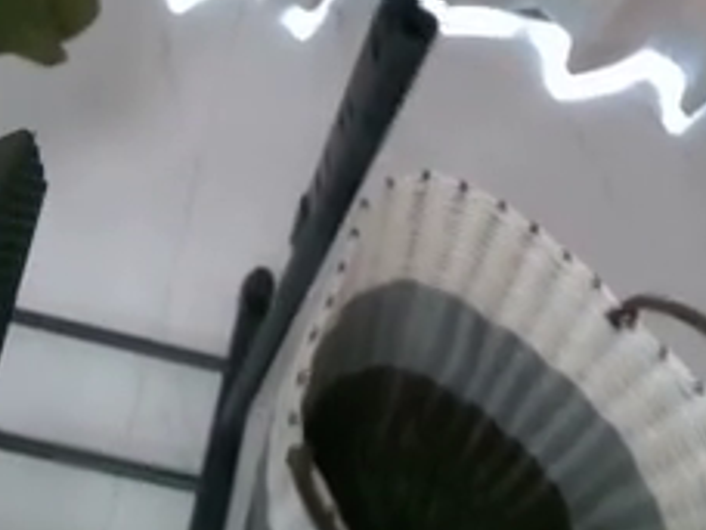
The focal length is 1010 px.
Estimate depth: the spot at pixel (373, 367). ~1.07 m.
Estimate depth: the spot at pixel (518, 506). ~1.09 m.
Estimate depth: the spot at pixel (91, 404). ~1.14 m.
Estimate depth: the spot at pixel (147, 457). ~1.13 m.
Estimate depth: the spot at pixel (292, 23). ~1.45 m.
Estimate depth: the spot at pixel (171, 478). ~1.13 m.
